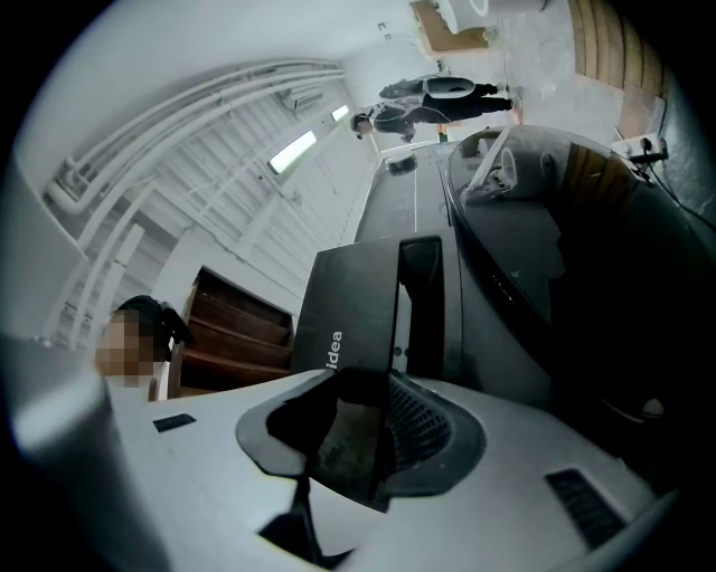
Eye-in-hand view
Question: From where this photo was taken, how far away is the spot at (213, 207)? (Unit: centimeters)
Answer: 132.7cm.

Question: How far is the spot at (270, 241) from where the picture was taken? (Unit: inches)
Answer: 79.5in.

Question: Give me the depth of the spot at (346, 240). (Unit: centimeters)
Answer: 365.7cm.

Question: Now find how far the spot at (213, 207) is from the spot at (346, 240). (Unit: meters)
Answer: 2.633m.

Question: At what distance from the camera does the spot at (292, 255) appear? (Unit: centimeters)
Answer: 237.8cm.

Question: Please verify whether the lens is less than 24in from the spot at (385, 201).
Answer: Yes.

